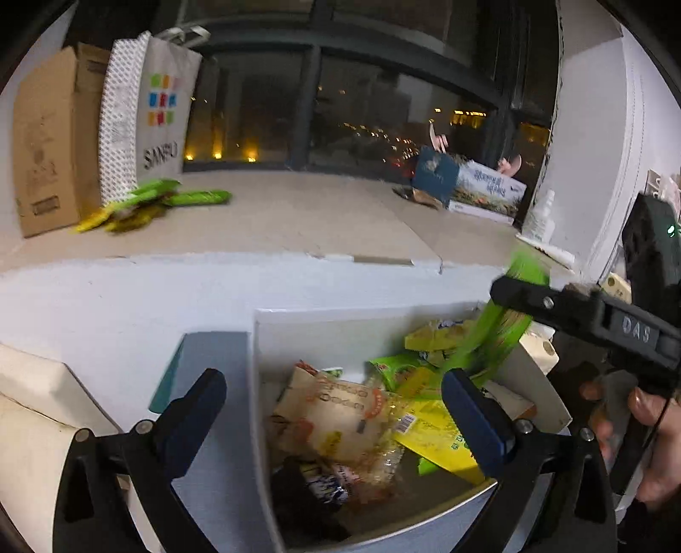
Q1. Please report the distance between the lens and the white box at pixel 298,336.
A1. 25.5 cm

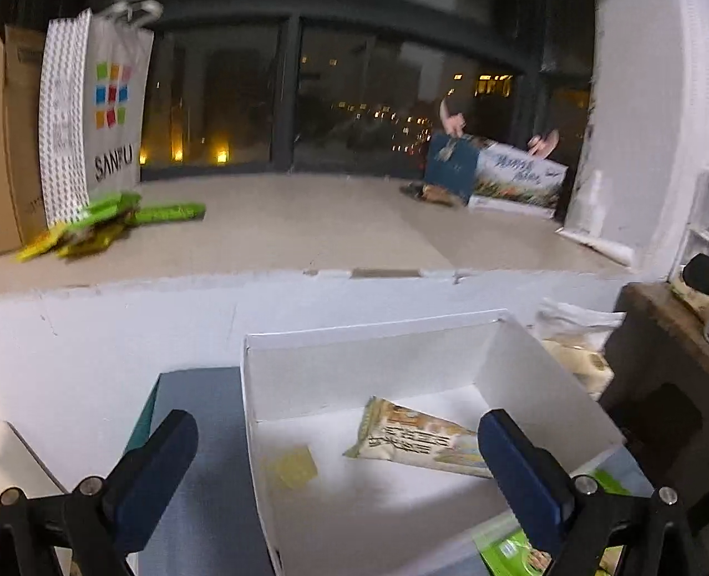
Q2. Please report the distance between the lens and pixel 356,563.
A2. 20.2 cm

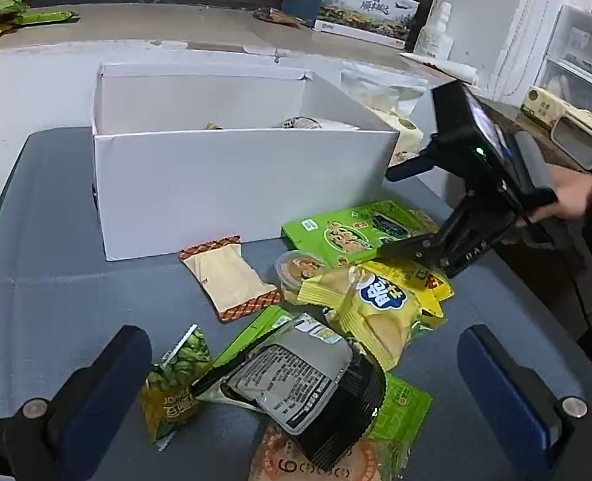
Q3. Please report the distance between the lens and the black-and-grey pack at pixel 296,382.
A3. 18.0 cm

